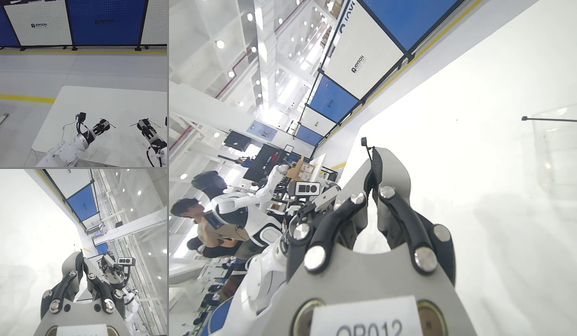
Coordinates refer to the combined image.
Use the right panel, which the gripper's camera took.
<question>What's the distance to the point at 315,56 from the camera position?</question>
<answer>Approx. 4.89 m</answer>
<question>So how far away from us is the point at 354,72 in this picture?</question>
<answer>Approx. 2.67 m</answer>
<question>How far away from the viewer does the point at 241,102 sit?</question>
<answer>Approx. 4.49 m</answer>
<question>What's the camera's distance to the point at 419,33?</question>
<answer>Approx. 1.94 m</answer>
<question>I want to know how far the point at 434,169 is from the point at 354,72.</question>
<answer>Approx. 2.94 m</answer>
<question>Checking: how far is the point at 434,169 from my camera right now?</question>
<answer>Approx. 0.31 m</answer>
